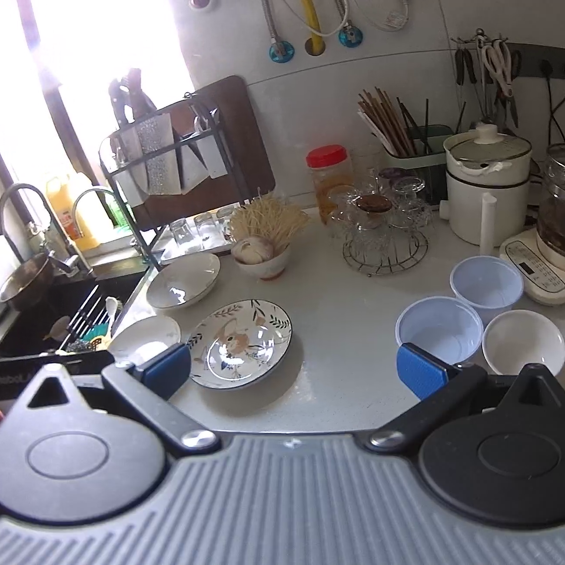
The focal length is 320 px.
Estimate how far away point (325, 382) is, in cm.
42.6
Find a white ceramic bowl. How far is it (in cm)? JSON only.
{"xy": [517, 338], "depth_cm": 36.0}
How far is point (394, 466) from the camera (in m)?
0.046
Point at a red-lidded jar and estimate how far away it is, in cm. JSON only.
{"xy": [328, 163], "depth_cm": 67.5}
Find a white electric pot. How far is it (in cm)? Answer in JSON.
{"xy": [490, 161], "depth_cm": 43.8}
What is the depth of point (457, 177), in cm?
50.9
